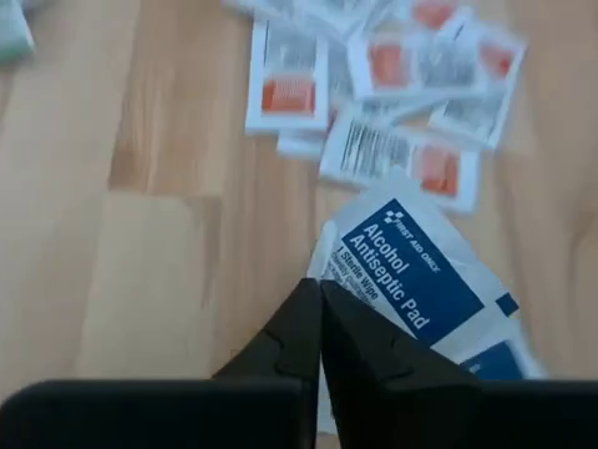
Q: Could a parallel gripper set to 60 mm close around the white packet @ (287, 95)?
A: yes
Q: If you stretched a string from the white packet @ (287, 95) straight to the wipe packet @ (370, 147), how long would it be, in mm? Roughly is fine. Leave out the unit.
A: 41
